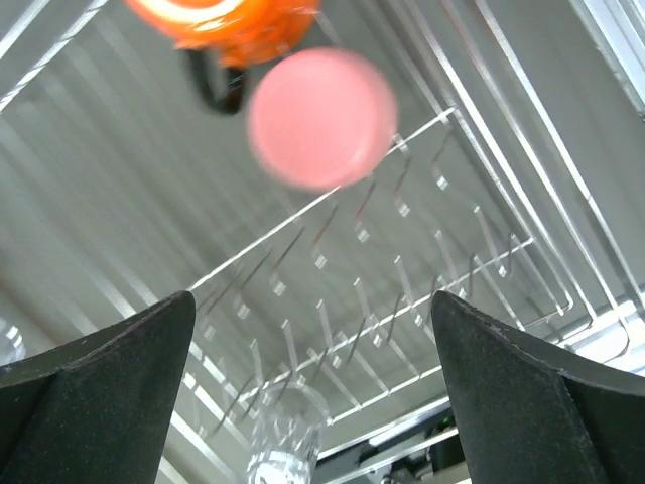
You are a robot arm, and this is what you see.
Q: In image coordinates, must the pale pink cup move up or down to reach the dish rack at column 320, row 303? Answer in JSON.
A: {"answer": "down"}
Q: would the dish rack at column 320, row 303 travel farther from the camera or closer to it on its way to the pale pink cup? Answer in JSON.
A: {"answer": "closer"}
